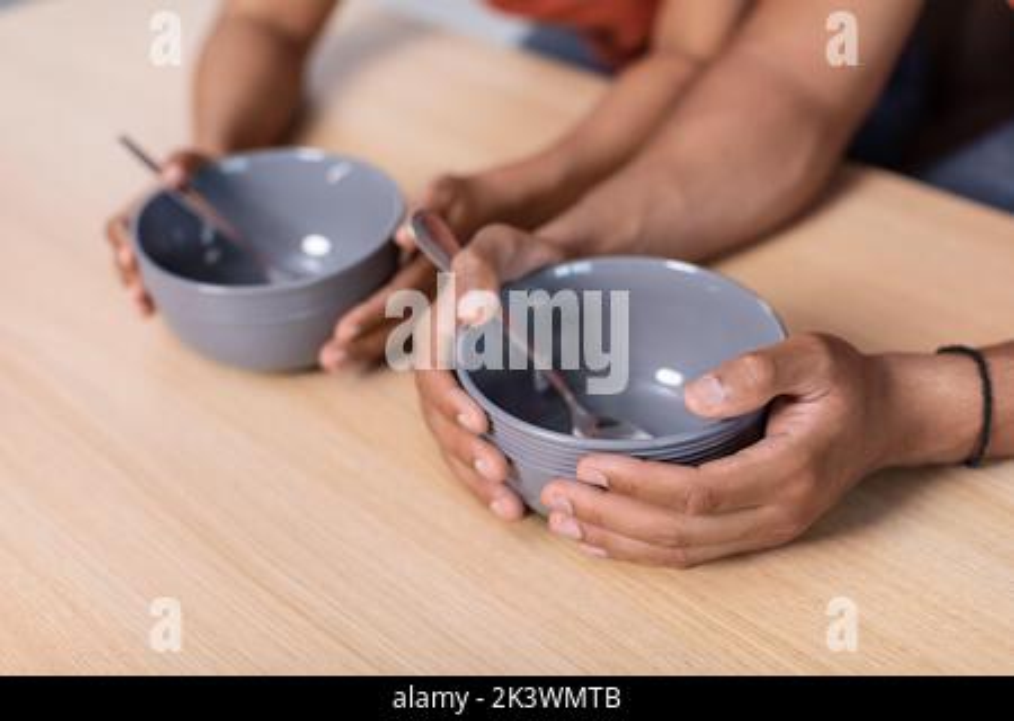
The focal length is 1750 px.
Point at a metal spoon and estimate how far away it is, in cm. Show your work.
Location: (577, 411)
Opposite edges: (413, 215), (638, 440)
Size in the image = √((638 - 413)² + (440 - 215)²) = 318 px
Real size ≈ 14.8 cm
Depth = focal length × real size / size in the image = 1750 × 14.8 / 318 = 81.4 cm
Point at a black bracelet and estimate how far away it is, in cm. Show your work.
Location: (985, 399)
Opposite edges: (970, 348), (981, 465)
Size in the image = √((981 - 970)² + (465 - 348)²) = 118 px
Real size ≈ 5.2 cm
Depth = focal length × real size / size in the image = 1750 × 5.2 / 118 = 77.1 cm
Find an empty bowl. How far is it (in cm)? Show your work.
Location: (654, 368)
Opposite edges: (492, 422), (769, 307)
Size in the image = √((769 - 492)² + (422 - 307)²) = 300 px
Real size ≈ 13.9 cm
Depth = focal length × real size / size in the image = 1750 × 13.9 / 300 = 81.1 cm
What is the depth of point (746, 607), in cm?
72.5
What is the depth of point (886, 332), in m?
0.853
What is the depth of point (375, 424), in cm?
82.4
